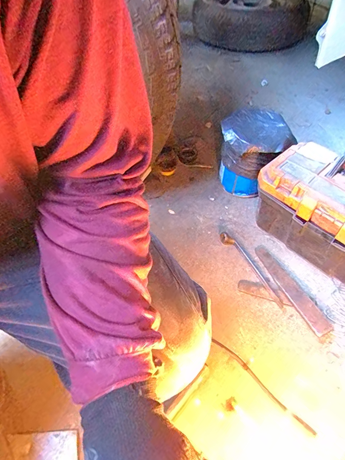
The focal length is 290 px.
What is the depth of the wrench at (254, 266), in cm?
73.0
